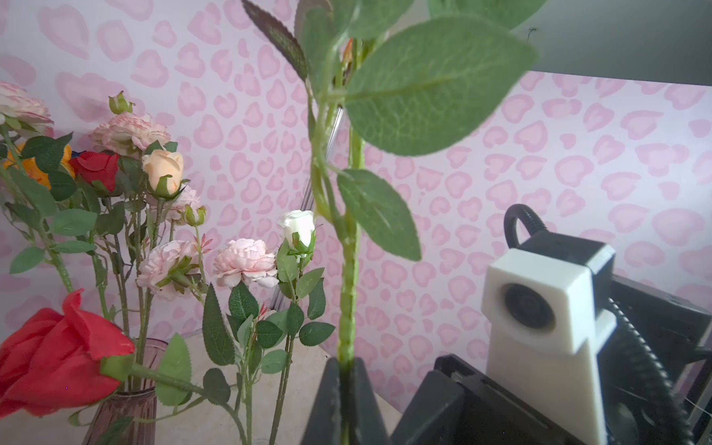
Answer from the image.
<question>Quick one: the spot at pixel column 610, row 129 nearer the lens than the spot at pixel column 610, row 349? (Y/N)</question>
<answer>N</answer>
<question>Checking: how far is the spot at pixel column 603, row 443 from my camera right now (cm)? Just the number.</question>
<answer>12.0</answer>
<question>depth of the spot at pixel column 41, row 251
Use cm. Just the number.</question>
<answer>27.2</answer>
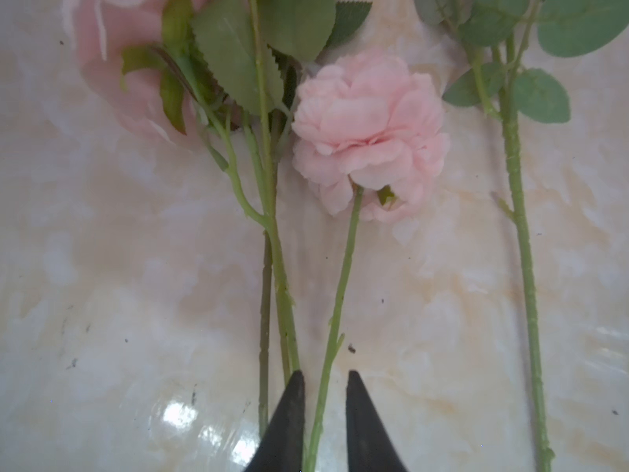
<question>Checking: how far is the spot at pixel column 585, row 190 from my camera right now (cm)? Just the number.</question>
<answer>15.5</answer>
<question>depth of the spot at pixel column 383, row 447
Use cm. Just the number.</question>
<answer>6.1</answer>
